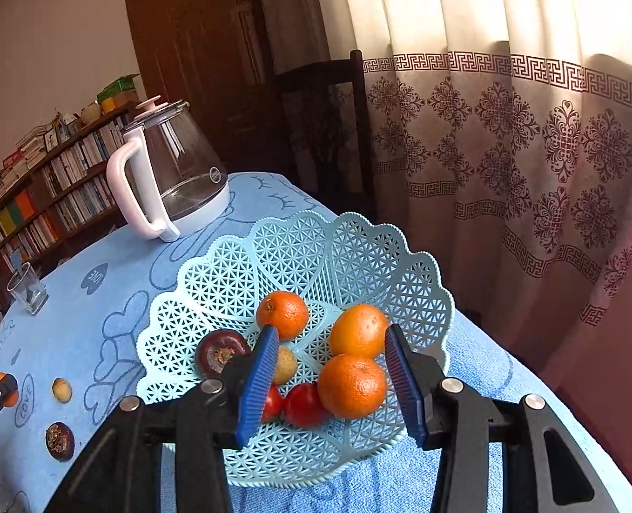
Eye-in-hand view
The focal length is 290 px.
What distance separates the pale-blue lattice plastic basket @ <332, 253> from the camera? Around 25.0 cm.
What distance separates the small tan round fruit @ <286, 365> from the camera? Around 17.6 cm.
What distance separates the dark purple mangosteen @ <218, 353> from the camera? Around 18.7 cm.
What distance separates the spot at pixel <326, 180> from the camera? Around 115.6 cm.
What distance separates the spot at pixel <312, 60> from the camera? Around 118.7 cm.
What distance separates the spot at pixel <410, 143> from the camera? Around 76.1 cm.
